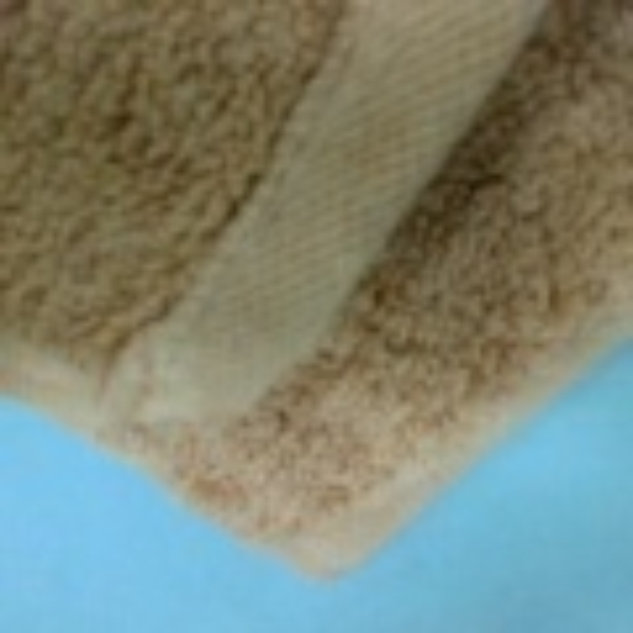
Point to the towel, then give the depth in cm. 435,356, 9.6 cm
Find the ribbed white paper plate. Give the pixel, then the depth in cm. This image doesn't seem to have a ribbed white paper plate in it.
